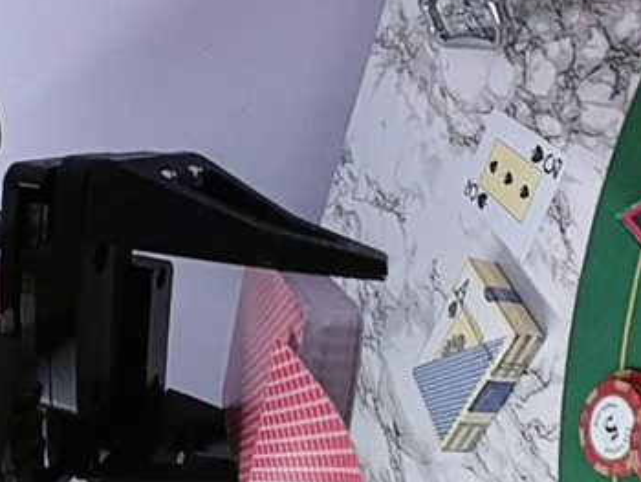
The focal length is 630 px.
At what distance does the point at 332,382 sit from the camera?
0.132 metres

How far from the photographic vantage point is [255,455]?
16.2 centimetres

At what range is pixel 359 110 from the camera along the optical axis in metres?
0.603

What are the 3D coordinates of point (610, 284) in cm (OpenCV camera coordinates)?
(12.9, 1.8, 26.1)

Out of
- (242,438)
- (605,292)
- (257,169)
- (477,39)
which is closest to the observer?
(242,438)

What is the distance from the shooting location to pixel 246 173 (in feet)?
2.207

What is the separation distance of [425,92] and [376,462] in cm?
28.5

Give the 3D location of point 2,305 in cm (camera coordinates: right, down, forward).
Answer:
(-8.8, 1.6, 15.8)

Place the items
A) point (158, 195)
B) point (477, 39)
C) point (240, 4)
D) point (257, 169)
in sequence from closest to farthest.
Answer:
point (158, 195)
point (477, 39)
point (240, 4)
point (257, 169)

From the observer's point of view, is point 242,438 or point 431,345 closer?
point 242,438

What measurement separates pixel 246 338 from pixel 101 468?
5.9 centimetres

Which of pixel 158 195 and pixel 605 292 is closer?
pixel 158 195

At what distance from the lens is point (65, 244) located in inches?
5.99

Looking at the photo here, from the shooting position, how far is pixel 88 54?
57.8 cm

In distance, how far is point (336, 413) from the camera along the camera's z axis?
0.124m

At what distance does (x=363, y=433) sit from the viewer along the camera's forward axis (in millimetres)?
487

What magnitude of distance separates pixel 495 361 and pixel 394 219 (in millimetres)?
205

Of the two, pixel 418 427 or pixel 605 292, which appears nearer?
pixel 605 292

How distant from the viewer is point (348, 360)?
0.132 m

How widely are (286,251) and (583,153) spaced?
19.9cm

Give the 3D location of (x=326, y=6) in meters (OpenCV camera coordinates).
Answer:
(0.004, -0.237, 0.611)

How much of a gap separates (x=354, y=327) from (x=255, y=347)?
5.1 centimetres
